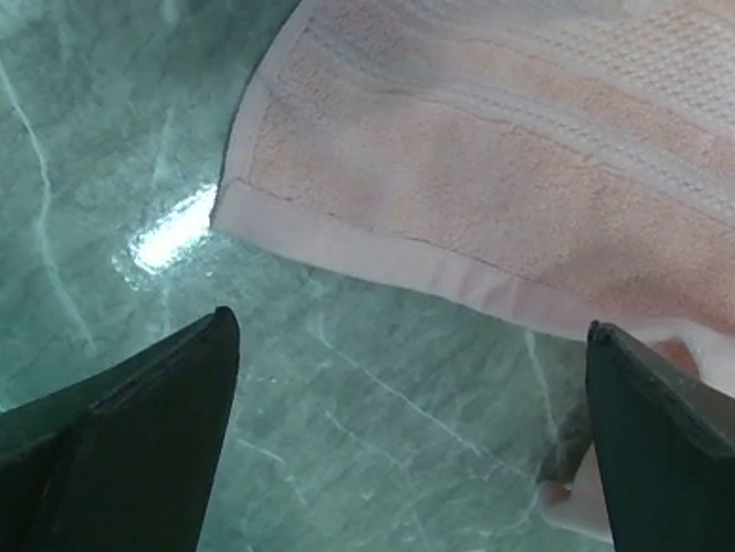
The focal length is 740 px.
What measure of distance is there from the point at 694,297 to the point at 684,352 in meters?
0.023

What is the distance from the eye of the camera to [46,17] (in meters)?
0.190

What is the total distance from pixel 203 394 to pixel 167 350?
0.013 meters

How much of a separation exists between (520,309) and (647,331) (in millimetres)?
45

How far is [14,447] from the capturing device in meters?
0.085

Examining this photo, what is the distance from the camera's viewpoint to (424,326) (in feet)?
0.861

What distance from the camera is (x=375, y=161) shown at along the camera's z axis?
22.6cm

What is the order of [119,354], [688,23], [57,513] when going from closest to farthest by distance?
1. [57,513]
2. [688,23]
3. [119,354]

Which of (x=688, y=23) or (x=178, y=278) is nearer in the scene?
(x=688, y=23)

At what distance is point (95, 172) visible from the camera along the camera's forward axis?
0.696ft

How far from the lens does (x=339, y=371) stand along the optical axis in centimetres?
26.3

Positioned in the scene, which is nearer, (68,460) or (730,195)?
(68,460)

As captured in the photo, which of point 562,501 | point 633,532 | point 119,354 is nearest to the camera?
point 633,532

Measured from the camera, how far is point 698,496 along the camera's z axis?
83 millimetres

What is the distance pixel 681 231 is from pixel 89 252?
17.7 cm

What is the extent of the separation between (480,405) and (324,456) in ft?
0.205

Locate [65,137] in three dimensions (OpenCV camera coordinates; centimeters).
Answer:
(-8.1, -3.8, 20.6)

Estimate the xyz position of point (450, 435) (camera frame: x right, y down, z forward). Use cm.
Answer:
(3.3, 6.2, 29.1)

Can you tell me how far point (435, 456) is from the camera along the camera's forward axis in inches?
11.57

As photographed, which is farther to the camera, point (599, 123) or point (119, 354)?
point (119, 354)

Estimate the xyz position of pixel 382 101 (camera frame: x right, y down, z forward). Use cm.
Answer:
(0.5, -5.1, 21.6)

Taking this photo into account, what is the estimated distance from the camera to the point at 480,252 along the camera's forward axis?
0.247 metres
